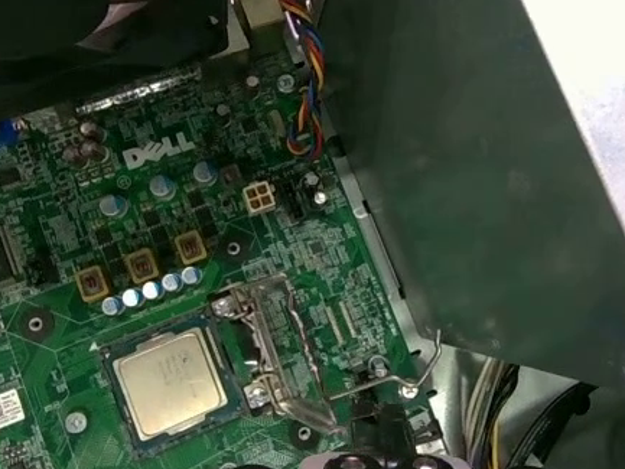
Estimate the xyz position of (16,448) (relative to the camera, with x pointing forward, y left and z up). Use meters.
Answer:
(0.208, 0.103, -0.074)

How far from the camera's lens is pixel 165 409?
0.211 metres

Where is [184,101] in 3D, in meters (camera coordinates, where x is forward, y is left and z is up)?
(0.227, 0.051, 0.053)

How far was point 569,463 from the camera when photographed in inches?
9.56

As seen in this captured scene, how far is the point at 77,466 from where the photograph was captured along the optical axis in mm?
210

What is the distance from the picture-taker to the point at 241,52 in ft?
0.670

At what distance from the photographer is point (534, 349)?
14.2cm

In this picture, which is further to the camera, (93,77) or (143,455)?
(143,455)

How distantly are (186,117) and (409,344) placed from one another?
0.424 feet

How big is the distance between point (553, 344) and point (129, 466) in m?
0.157

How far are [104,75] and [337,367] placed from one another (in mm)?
134

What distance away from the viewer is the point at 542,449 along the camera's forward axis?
0.235 metres

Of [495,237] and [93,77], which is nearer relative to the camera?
[495,237]

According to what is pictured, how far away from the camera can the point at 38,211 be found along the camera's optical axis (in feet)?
0.710

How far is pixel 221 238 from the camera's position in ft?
0.735

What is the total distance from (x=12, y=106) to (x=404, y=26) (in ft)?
0.379

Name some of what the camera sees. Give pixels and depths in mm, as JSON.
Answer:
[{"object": "motherboard", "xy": [13, 204], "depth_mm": 216}, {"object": "thin lever", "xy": [380, 381], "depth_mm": 223}, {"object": "cpu", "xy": [172, 381], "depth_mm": 211}]

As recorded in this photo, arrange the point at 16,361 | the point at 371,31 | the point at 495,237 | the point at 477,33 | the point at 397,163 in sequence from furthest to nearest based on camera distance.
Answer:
1. the point at 16,361
2. the point at 397,163
3. the point at 371,31
4. the point at 495,237
5. the point at 477,33
